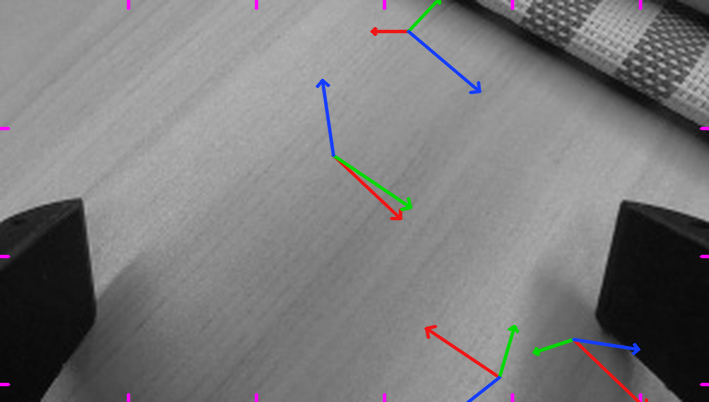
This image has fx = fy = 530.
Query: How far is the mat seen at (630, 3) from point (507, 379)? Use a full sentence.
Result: In the real scene, the mat seen at (630, 3) and point (507, 379) are separated by 8.6 centimeters, point to point.
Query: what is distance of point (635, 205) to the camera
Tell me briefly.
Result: Point (635, 205) sits 8.4 centimeters from the camera.
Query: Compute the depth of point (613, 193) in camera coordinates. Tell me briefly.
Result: Point (613, 193) has a depth from the camera of 11.5 centimeters.
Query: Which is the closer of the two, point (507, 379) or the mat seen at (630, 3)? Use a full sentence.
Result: Of the two, point (507, 379) and the mat seen at (630, 3), the one nearest the camera is point (507, 379).
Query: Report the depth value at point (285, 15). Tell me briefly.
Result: Point (285, 15) lies at roughly 12.7 centimeters from the camera.
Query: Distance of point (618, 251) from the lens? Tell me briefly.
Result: From the lens, point (618, 251) is about 8.6 centimeters away.
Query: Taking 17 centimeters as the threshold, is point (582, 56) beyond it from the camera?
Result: no
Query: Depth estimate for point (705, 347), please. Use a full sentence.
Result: The distance from the camera to point (705, 347) comes out to 7.3 centimeters.
